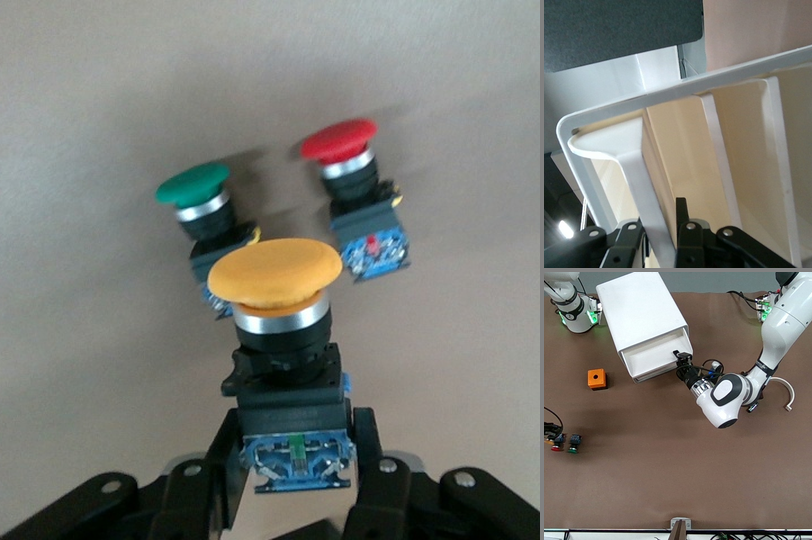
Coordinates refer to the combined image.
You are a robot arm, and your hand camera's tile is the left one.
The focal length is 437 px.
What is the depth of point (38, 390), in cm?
30.0
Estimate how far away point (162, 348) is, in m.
0.287
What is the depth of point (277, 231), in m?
0.253
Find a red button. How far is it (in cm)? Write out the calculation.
Location: (338, 141)
Edge pixels: (301, 157), (378, 128)
Span in pixels = √((378 − 301)² + (157 − 128)²) = 82 px
Real span ≈ 3.8 cm
Distance from the camera = focal length × real span / span in pixels = 437 × 3.8 / 82 = 20.3 cm
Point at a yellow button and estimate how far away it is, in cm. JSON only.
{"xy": [278, 277], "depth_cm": 12.2}
